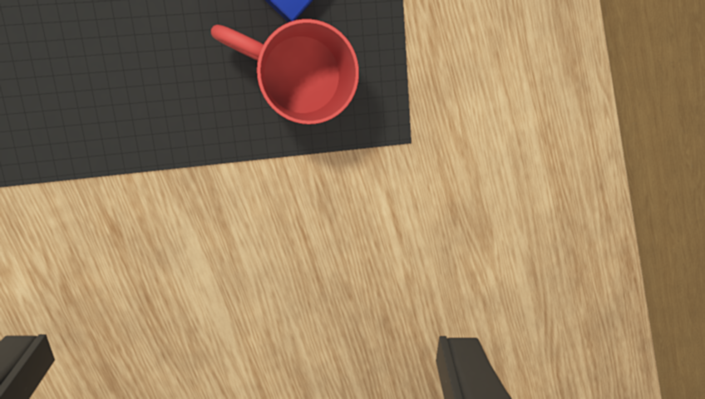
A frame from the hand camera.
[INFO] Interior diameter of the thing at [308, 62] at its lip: 6.7 cm
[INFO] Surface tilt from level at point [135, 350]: 0 deg
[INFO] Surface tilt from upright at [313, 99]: 90 deg
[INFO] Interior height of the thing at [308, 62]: 6.4 cm
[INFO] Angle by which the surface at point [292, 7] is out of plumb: 90 deg
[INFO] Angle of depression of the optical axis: 74 deg
